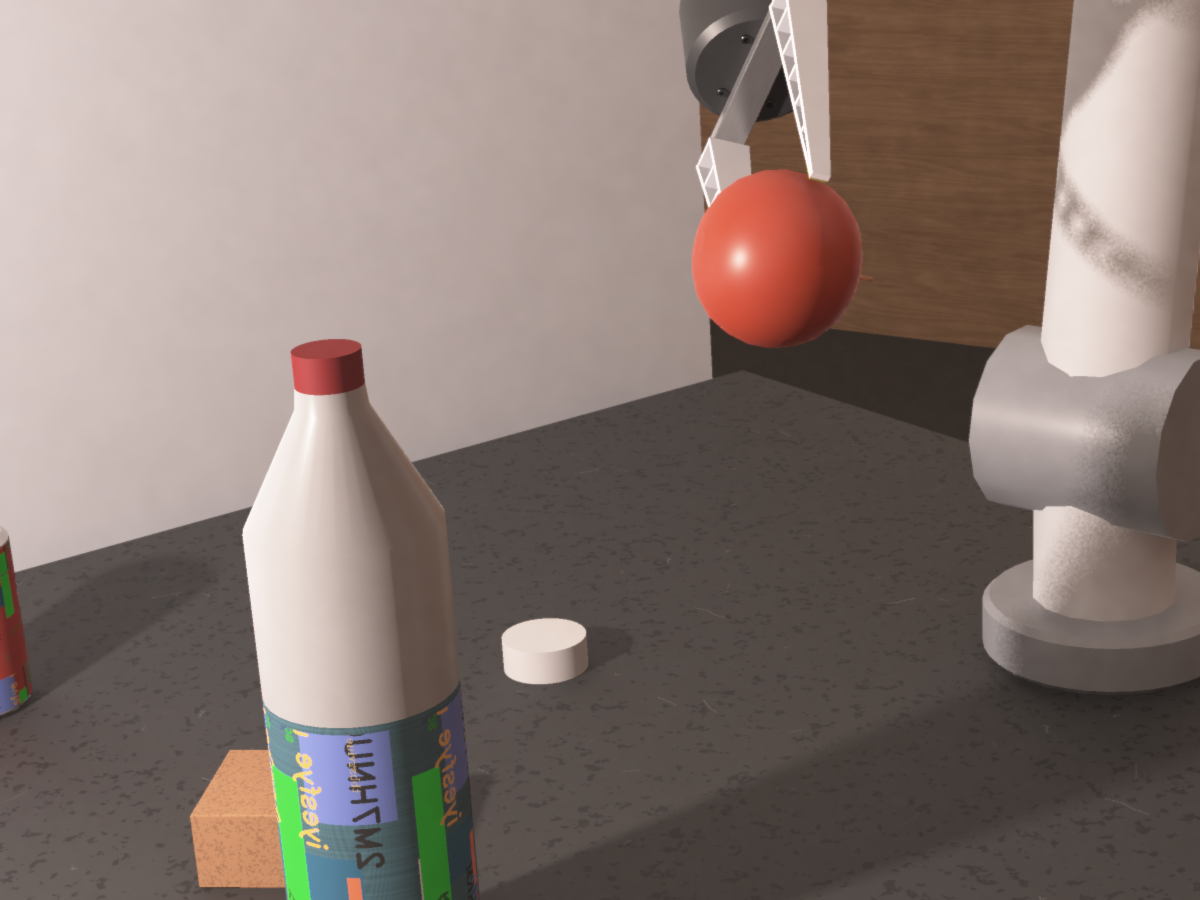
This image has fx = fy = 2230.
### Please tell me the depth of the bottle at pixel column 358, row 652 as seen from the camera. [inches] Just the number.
37.2

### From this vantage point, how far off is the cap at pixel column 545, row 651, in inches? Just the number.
53.0

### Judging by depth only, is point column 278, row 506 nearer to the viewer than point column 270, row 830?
Yes

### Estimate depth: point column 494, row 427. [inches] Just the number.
73.8

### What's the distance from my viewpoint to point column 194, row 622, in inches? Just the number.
58.2

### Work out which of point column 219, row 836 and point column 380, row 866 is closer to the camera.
point column 380, row 866

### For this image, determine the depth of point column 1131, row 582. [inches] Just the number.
51.0

